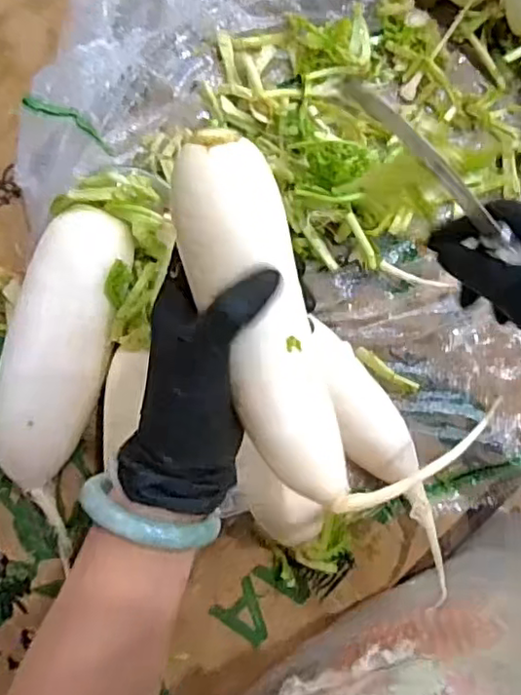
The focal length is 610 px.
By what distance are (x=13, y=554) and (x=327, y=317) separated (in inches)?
11.68

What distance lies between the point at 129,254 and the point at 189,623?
272 mm

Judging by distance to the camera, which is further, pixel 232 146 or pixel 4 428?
pixel 4 428

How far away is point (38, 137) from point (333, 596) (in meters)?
0.416

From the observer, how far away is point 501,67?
1.594 ft

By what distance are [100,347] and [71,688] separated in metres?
0.213

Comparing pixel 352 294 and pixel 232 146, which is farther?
pixel 352 294

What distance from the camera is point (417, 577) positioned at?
1.481 feet

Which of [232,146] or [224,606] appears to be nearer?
[232,146]

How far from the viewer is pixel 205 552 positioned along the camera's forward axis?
1.615ft

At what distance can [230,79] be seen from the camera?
20.30 inches

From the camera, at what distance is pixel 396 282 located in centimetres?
48.2

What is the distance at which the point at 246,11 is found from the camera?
0.525 meters

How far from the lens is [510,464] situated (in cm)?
44.7

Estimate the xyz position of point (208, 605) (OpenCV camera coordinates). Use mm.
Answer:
(-33, 184, 487)

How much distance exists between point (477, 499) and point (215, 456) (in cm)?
23.2

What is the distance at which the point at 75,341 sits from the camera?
455mm

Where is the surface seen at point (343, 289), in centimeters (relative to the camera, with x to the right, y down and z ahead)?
(6.9, -4.8, 48.4)

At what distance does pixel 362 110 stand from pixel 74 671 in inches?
16.76

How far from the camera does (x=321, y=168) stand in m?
0.449

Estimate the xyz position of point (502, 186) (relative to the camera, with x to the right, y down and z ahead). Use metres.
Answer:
(0.203, -0.135, 0.475)
